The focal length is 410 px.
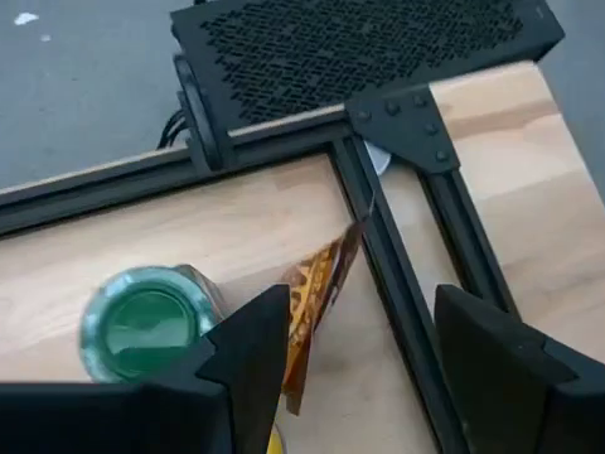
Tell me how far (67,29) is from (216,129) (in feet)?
4.098

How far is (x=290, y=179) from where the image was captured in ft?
0.884

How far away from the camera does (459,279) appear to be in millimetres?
262

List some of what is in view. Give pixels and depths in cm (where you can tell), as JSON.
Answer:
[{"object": "orange-brown packet", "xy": [315, 309]}, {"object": "green-lidded jar", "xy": [148, 327], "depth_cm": 14.3}]

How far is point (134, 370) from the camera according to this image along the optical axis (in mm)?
138

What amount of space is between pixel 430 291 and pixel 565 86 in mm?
1326

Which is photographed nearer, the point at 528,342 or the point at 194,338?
the point at 528,342

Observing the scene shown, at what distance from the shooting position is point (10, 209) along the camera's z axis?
0.239 meters

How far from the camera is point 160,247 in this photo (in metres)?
0.252

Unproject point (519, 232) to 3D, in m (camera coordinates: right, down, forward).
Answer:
(0.150, 0.004, 0.274)

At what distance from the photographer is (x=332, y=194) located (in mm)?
270

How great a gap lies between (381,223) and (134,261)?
151 millimetres

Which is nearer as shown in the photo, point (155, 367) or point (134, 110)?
point (155, 367)

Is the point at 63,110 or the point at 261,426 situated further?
the point at 63,110

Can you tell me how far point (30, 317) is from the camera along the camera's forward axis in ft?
0.778

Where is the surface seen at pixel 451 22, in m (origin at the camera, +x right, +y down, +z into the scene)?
(0.240, -0.329, 0.643)

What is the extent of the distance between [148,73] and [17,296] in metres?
1.103

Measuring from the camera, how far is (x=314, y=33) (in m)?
0.618
